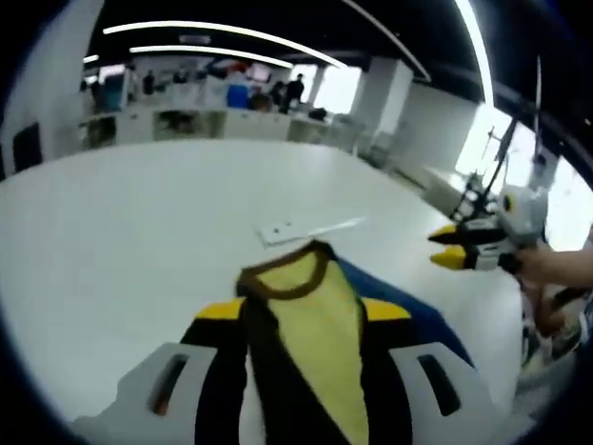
The point at (304,67) appears at a camera distance of 505.6 cm.
Of the two, the point at (133,226) and the point at (284,69), the one nearest the camera is the point at (133,226).
From the viewpoint of this photo, the point at (264,289) is 24.5 cm away.
Between the point at (246,67) and the point at (250,347), the one lying at greater depth is the point at (246,67).
From the lens, the point at (179,306) is about 19.2 cm away.
The vector from the point at (246,67) to the point at (264,289) has a length of 654.7 cm.
